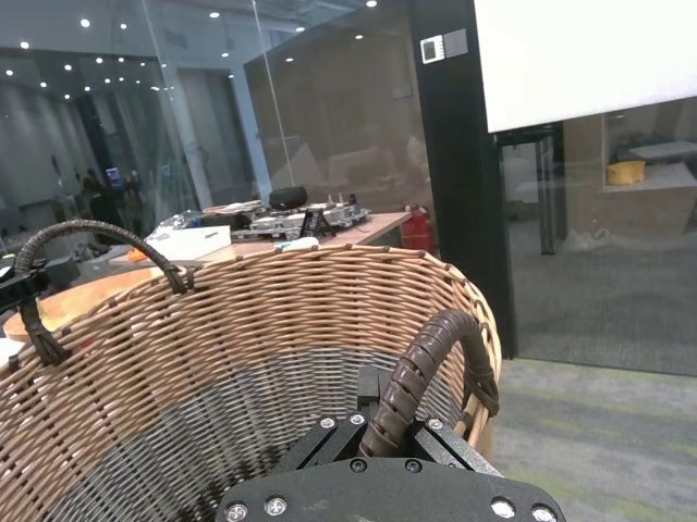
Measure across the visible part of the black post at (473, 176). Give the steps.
Physical size ≈ 28.1 cm
Endpoints: (432, 182), (500, 173)
Size in pixels = √((500 − 432)² + (182 − 173)²) = 69 px
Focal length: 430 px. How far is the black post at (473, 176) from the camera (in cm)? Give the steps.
Depth = focal length × physical size / size in pixels = 430 × 28.1 / 69 = 175.1 cm
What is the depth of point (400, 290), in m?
0.400
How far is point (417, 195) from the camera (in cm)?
203.7
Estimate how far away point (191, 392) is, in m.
0.417
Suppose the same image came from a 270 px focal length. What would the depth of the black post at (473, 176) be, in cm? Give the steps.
Depth = focal length × physical size / size in pixels = 270 × 28.1 / 69 = 110.0 cm
